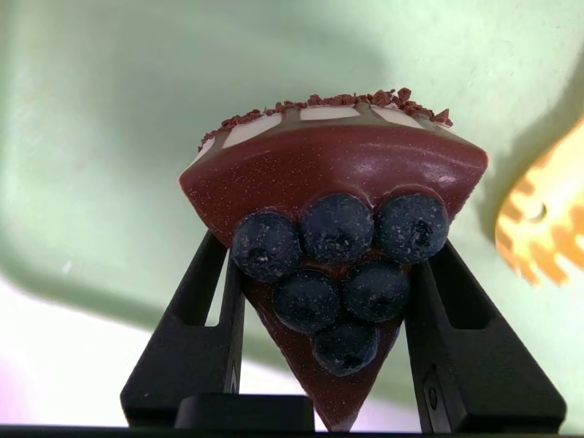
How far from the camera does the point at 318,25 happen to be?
0.477 feet

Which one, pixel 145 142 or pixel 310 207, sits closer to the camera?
pixel 310 207

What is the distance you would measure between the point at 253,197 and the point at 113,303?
12.4 centimetres

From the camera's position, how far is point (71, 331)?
19.3cm

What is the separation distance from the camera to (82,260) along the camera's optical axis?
0.585 feet

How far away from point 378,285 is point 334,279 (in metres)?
0.011

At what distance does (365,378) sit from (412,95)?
10.4 cm

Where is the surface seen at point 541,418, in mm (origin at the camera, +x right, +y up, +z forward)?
(43, -34, 68)

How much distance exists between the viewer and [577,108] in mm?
152

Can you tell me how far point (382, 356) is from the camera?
0.380 ft

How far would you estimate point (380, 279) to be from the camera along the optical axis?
0.322 feet

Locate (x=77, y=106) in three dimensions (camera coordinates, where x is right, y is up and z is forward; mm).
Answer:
(-87, 45, 157)

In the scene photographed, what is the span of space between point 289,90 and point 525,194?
0.099 meters

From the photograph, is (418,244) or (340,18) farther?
(340,18)

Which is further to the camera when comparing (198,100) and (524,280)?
(524,280)

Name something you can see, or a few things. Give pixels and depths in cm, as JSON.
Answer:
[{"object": "cake slice", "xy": [339, 243], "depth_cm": 9.1}, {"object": "spoon", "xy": [566, 207], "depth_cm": 15.8}]

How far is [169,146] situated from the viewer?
0.161 metres

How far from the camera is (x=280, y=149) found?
9.1 cm
